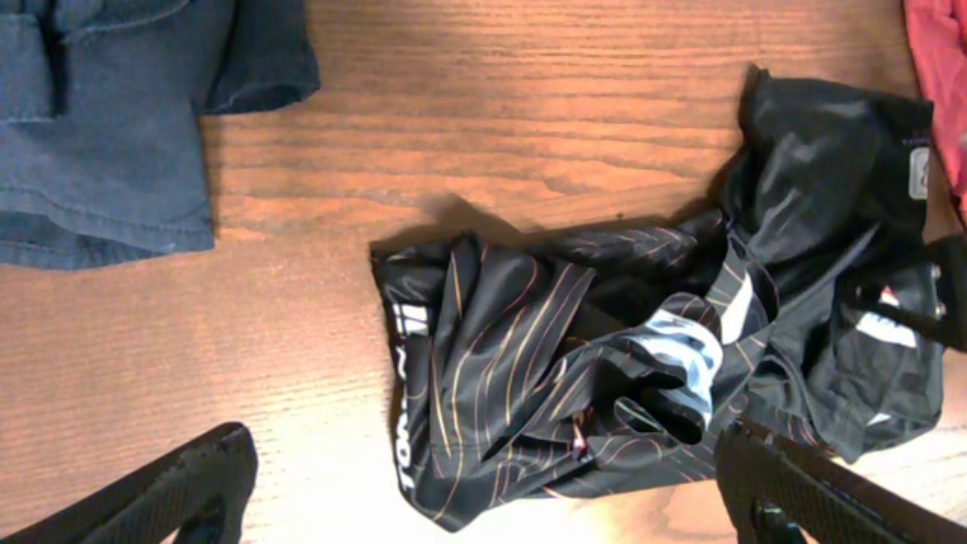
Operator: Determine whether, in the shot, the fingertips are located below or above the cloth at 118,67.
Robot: below
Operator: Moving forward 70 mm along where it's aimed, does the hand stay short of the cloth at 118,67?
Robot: yep
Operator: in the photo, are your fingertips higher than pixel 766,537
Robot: yep
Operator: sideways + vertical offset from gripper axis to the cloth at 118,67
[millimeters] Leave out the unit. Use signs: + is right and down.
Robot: -164, -60
